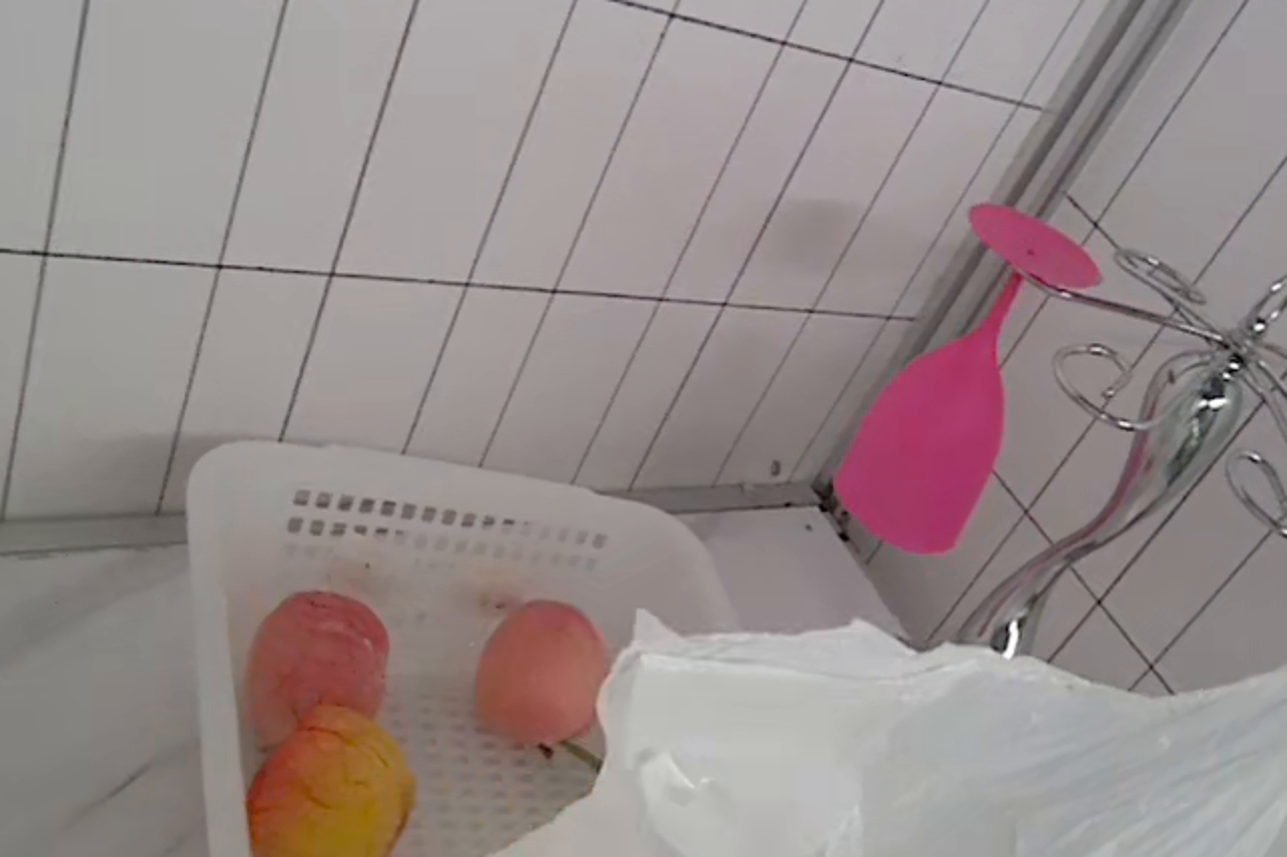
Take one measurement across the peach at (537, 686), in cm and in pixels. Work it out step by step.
Actual span ≈ 6.9 cm
Edges: (522, 744), (561, 603)
Span in pixels = sqrt((561 - 522)^2 + (744 - 603)^2) = 146 px
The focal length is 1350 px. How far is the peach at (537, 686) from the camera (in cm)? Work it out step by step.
Depth = focal length * actual span / span in pixels = 1350 * 6.9 / 146 = 63.8 cm
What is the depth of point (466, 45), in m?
0.62
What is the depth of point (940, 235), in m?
0.91
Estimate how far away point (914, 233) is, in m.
0.89
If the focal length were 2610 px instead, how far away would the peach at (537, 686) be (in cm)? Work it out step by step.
Depth = focal length * actual span / span in pixels = 2610 * 6.9 / 146 = 123.3 cm
